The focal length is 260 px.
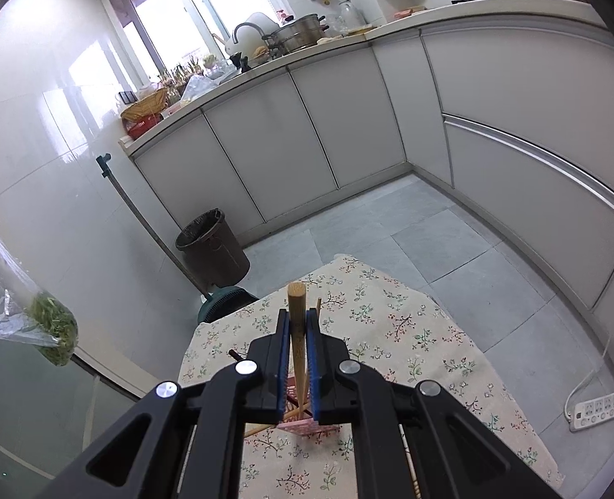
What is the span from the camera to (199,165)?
1055mm

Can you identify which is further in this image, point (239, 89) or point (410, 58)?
point (239, 89)

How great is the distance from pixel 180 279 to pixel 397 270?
0.893m

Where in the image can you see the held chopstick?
[296, 333]

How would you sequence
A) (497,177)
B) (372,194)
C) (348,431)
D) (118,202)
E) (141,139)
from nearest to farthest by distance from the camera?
1. (348,431)
2. (497,177)
3. (118,202)
4. (141,139)
5. (372,194)

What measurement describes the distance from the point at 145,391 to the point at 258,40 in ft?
5.170

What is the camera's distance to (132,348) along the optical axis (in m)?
0.589

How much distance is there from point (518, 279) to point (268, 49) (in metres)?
1.522

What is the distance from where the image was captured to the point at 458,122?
680 mm

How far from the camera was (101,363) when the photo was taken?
1.201 ft

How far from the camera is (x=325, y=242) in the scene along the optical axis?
113.8 cm

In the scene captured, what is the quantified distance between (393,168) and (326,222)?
18.46 inches

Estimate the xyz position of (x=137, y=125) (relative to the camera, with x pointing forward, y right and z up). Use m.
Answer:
(0.953, -0.820, 0.614)

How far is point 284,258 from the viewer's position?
1.171 metres

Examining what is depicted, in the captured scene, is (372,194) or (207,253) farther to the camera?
(372,194)

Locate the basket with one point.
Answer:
(303, 427)

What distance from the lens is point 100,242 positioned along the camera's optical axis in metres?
0.627

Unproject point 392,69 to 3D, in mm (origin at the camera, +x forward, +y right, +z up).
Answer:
(861, 371, 770)

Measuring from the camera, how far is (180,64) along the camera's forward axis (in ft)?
3.956
